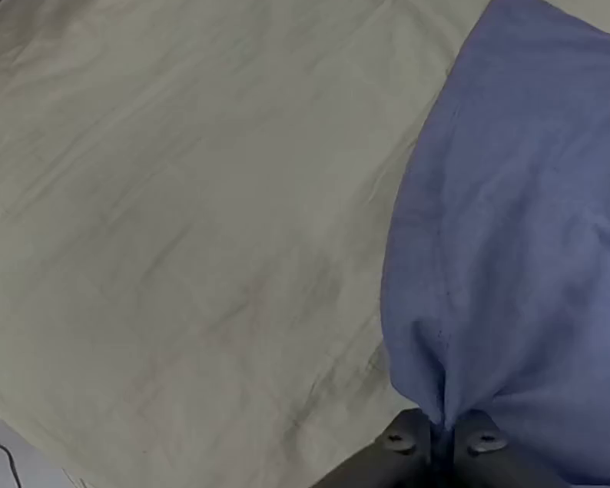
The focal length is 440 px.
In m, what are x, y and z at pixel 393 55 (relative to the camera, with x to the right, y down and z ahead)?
(0.067, -0.157, 0.336)

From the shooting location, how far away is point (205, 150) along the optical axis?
0.953 ft

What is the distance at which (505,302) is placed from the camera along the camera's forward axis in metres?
0.209

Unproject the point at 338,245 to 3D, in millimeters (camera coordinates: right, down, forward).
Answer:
(19, 1, 246)

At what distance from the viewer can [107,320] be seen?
0.232 m

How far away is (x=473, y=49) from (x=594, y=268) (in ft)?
0.750

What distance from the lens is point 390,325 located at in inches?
8.44

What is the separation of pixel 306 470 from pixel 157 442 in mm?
73

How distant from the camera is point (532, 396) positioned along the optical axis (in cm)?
18.6

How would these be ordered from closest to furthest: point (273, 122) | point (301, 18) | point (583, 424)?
point (583, 424)
point (273, 122)
point (301, 18)

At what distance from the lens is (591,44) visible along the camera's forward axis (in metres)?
0.342

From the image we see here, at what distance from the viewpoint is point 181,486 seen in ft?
0.608

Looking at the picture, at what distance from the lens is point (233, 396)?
0.206 m

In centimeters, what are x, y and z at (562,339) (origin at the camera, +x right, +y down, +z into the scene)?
(13.2, 5.3, 19.6)

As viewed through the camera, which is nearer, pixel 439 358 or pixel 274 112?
pixel 439 358

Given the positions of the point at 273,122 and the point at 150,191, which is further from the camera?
the point at 273,122

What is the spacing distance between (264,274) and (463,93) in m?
0.204

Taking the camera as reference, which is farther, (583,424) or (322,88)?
(322,88)

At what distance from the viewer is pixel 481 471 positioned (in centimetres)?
7.3

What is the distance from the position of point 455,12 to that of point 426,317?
1.075ft

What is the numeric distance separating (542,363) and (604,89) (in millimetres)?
269

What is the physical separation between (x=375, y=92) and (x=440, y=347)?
19.9 cm

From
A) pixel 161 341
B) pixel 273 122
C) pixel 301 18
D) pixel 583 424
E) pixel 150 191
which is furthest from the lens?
pixel 301 18
